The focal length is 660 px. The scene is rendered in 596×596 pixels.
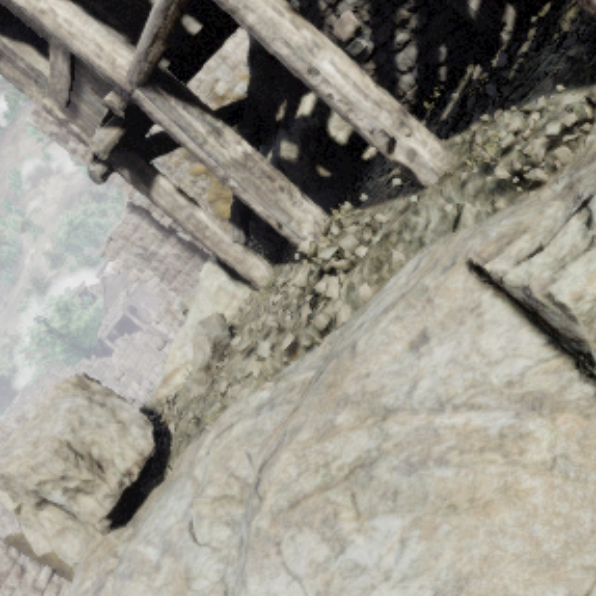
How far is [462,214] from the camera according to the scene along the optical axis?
5.51m

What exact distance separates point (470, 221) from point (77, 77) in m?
5.65

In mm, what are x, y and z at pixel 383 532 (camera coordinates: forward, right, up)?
(4519, 540, -1486)

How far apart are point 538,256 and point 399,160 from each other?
2290mm

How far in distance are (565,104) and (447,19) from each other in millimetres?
3048

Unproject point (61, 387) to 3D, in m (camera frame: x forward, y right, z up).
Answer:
(9.81, -3.48, -1.26)

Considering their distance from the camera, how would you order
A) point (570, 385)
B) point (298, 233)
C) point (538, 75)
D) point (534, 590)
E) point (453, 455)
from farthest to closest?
1. point (298, 233)
2. point (538, 75)
3. point (453, 455)
4. point (570, 385)
5. point (534, 590)

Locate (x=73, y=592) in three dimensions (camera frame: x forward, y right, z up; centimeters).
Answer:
(891, -290, -373)

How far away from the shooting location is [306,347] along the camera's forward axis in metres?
6.88

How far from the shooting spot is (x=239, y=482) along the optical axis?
6.47 m

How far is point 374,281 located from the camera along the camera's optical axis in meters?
6.26

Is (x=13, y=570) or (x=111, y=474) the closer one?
(x=111, y=474)

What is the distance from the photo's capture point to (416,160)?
236 inches

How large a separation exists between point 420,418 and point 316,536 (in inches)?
47.5

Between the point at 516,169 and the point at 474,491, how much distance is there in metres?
2.26

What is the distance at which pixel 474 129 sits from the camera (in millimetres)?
6036

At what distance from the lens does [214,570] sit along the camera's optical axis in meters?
6.49

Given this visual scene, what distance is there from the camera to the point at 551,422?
4.01 meters

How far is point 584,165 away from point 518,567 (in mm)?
2489

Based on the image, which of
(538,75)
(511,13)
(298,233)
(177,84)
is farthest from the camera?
(298,233)

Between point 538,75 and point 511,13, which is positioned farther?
point 511,13

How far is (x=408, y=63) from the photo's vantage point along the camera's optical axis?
26.3 feet
